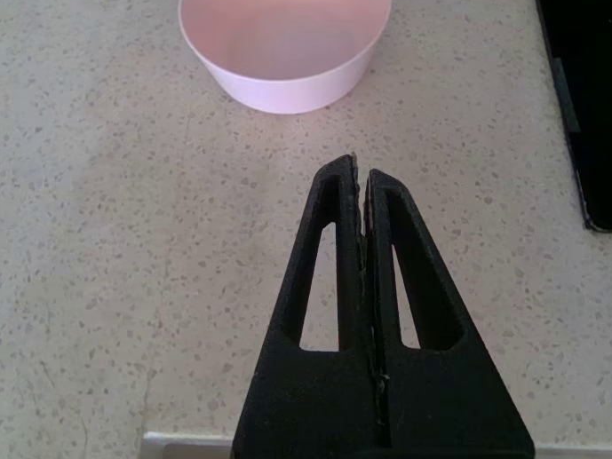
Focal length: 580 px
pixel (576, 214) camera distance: 310mm
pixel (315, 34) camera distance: 368mm
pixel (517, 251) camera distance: 303mm
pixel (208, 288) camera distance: 305mm
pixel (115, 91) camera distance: 368mm
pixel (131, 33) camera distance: 391mm
